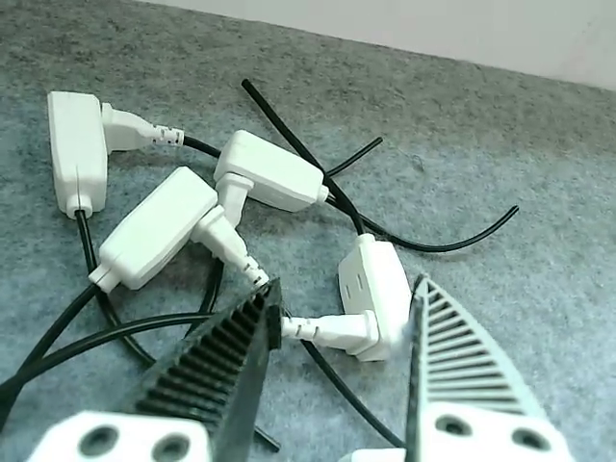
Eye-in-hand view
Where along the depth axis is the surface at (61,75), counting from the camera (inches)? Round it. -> Approximately 11 in
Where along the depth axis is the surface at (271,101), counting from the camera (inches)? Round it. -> Approximately 13 in
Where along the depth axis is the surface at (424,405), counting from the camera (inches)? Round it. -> Approximately 3 in
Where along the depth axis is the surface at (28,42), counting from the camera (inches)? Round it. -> Approximately 12 in
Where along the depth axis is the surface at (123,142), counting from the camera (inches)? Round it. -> Approximately 9 in
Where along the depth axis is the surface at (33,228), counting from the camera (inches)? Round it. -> Approximately 8 in
